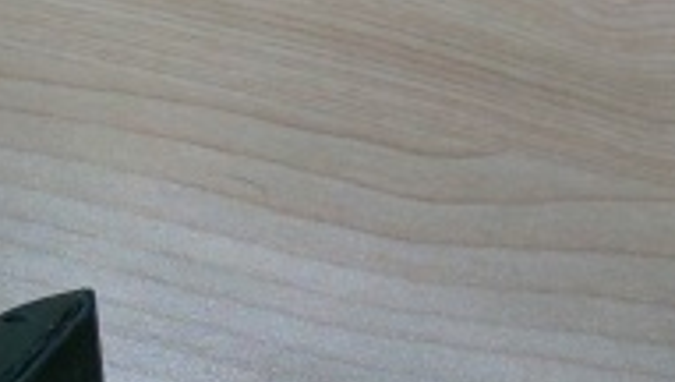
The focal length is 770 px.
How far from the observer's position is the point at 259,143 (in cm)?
14.9

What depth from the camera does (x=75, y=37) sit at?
165 mm

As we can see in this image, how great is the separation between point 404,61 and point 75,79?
6.7cm

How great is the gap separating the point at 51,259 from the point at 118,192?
1.7 cm

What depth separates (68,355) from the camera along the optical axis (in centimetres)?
8.2

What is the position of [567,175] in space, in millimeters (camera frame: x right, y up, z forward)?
(42, 3, 141)

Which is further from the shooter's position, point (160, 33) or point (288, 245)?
point (160, 33)

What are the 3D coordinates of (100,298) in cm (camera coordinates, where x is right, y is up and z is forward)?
(-4.1, -1.9, 13.3)

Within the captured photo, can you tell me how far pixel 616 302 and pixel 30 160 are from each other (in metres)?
0.11

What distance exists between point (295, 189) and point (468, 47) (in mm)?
47

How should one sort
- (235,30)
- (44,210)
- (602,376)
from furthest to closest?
(235,30) > (44,210) > (602,376)

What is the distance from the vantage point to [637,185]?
0.14m

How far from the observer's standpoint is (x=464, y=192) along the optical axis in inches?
5.51

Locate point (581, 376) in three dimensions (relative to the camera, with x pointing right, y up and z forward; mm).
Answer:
(39, -30, 121)

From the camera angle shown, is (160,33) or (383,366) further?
(160,33)

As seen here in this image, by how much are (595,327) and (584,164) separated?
3.2 centimetres

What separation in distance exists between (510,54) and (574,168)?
0.03m

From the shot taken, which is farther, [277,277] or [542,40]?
[542,40]

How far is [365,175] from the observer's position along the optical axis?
5.64 inches

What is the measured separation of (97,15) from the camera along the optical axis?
16.8 centimetres

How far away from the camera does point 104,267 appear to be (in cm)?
13.6

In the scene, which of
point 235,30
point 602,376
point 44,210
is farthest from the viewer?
point 235,30

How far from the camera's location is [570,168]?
0.465 feet
